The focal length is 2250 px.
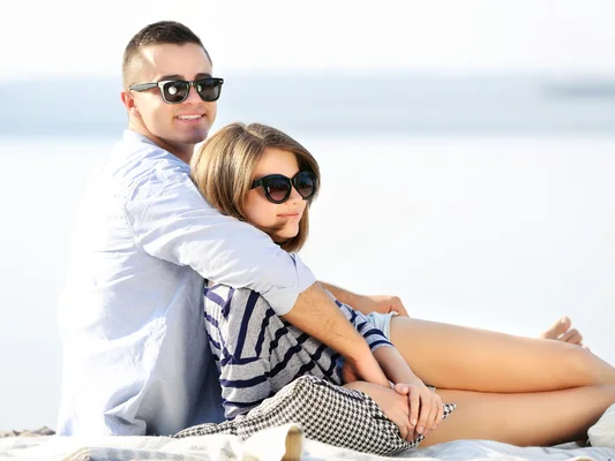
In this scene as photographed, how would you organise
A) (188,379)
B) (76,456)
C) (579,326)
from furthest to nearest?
(579,326) → (188,379) → (76,456)

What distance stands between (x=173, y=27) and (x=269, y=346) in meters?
1.78

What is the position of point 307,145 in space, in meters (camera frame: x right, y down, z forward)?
(0.00, -0.88, 23.39)

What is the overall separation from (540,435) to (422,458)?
82 cm

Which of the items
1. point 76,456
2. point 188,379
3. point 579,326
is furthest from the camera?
point 579,326

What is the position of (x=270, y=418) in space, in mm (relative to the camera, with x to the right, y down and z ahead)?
(-108, 550, 6559)

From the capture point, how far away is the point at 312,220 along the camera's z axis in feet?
53.0

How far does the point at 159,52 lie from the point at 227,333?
5.49 ft

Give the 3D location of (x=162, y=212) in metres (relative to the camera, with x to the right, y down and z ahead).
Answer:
(-0.46, -0.06, 7.05)

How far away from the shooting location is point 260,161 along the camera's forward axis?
7.09 m

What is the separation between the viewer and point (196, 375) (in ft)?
24.1

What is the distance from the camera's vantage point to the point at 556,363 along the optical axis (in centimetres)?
765

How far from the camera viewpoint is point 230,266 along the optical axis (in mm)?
6750

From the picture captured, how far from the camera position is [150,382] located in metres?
7.07

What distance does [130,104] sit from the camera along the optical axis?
8.26 m

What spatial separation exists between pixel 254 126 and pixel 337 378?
0.86 metres

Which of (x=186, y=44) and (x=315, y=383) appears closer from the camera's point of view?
(x=315, y=383)

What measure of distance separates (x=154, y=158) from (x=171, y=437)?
1072 mm

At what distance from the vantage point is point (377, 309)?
8.34 m

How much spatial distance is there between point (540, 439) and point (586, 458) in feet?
4.44

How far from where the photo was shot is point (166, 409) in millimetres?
7192

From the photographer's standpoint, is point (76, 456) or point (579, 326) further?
point (579, 326)

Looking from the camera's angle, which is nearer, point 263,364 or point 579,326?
point 263,364
